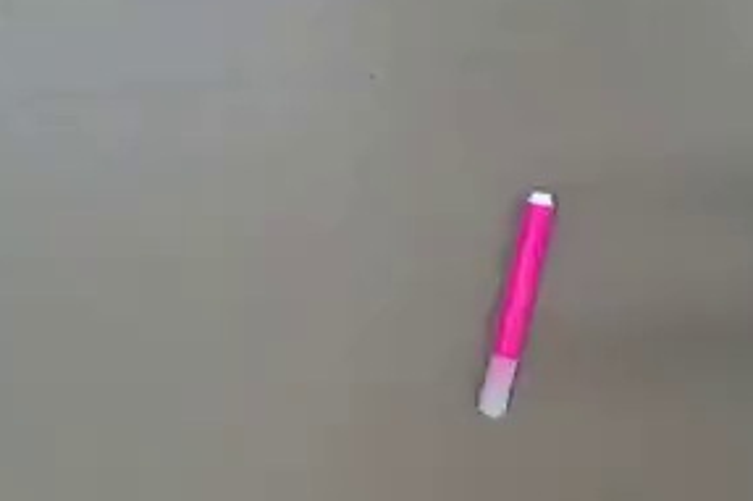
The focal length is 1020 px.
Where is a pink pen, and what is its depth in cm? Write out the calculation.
Position in the image: (541, 205)
Opposite edges: (492, 415), (543, 192)
Size in pixels = √((543 − 492)² + (415 − 192)²) = 229 px
Physical size ≈ 13.3 cm
Depth = focal length × physical size ÷ size in pixels = 1020 × 13.3 ÷ 229 = 59.2 cm
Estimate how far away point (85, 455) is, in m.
0.610
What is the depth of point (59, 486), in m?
0.613
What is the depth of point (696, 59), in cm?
56.9
